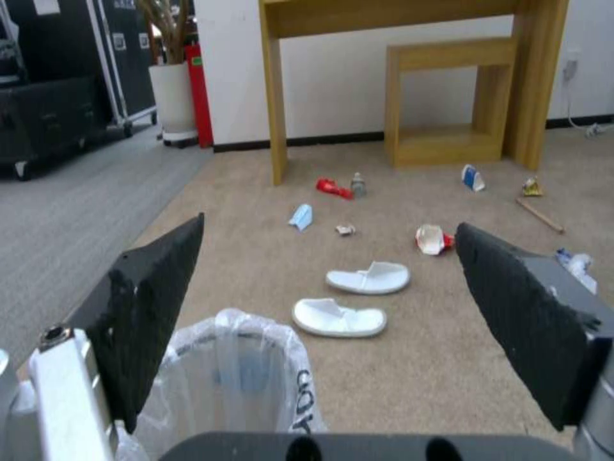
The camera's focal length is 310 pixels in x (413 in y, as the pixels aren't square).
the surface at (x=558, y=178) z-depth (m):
1.5
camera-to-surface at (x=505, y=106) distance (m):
1.6
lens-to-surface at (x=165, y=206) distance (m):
1.6
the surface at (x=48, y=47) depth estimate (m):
2.5
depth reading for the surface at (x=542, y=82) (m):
1.5
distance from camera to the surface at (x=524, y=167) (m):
1.6
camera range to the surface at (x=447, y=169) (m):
1.7
